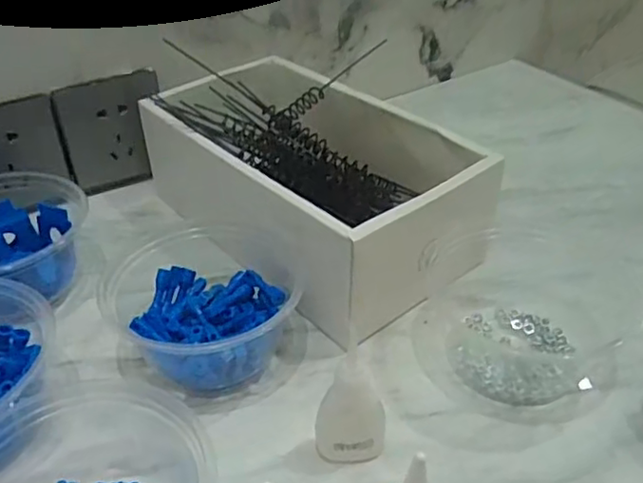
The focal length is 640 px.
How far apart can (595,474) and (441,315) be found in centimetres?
12.8

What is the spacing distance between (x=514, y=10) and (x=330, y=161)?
0.362 m

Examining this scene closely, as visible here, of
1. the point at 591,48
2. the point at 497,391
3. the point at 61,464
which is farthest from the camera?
the point at 591,48

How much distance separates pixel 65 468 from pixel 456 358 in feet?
0.753

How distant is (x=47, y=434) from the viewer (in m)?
0.348

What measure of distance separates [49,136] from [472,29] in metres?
0.450

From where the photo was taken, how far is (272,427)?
13.96 inches

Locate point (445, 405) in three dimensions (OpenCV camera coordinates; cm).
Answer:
(7.0, 9.2, 36.2)

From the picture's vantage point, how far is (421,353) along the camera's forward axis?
398 millimetres

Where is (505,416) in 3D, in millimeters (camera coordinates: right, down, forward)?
(102, 97, 358)

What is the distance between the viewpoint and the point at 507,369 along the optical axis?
1.237 feet

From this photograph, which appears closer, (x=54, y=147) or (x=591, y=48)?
(x=54, y=147)

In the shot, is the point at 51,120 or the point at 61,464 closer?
the point at 61,464

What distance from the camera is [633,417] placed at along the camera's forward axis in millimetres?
359

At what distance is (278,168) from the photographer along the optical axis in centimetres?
45.6

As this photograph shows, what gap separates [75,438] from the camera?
0.348m

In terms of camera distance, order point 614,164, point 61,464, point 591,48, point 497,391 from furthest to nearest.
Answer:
point 591,48, point 614,164, point 497,391, point 61,464

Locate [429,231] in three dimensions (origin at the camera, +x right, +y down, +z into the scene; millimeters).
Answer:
(66, -6, 394)

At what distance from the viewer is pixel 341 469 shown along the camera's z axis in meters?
0.335

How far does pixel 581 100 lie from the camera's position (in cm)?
67.5

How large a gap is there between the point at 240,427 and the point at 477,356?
0.147 m

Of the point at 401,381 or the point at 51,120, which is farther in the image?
the point at 51,120

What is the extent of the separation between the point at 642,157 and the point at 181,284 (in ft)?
1.382
